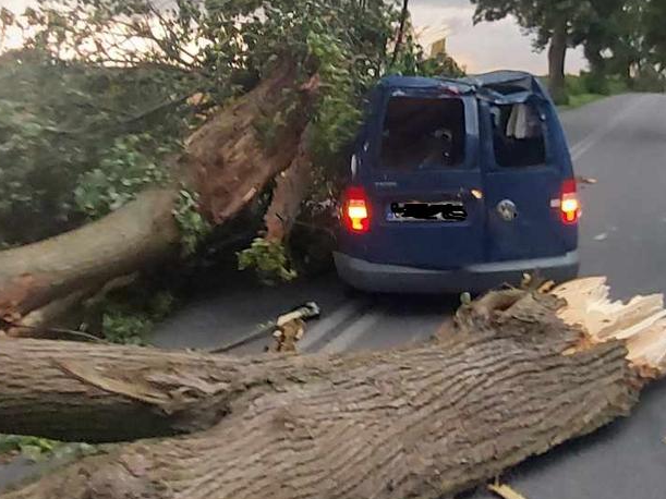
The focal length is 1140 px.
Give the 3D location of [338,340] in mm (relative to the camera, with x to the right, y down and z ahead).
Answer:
(41, 639, 8024)

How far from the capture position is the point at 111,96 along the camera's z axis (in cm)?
970

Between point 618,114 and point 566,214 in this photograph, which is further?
point 618,114

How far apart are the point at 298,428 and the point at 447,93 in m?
4.21

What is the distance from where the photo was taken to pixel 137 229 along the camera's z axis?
8343 millimetres

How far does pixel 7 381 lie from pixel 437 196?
429 centimetres

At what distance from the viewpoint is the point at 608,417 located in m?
6.17

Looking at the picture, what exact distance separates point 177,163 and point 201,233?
2.14 feet

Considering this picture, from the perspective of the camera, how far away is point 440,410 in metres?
5.55

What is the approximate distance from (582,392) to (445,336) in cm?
85

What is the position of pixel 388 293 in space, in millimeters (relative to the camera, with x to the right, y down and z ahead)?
(455, 360, 9295)

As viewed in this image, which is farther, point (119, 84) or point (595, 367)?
point (119, 84)

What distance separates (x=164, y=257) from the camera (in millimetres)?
8706

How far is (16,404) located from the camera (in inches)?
190

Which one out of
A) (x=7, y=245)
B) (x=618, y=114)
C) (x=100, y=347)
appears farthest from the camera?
(x=618, y=114)

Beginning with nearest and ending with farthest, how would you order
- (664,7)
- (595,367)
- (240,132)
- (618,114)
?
(595,367)
(240,132)
(618,114)
(664,7)

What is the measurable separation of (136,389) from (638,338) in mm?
3341

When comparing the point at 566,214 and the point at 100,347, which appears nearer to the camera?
the point at 100,347

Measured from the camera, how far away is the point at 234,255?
997 centimetres

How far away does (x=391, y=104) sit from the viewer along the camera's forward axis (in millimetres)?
8621

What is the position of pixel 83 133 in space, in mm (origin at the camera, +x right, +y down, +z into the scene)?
(-1915, -894, 8996)

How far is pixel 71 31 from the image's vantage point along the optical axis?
9.91m

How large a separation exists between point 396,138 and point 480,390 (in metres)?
3.22
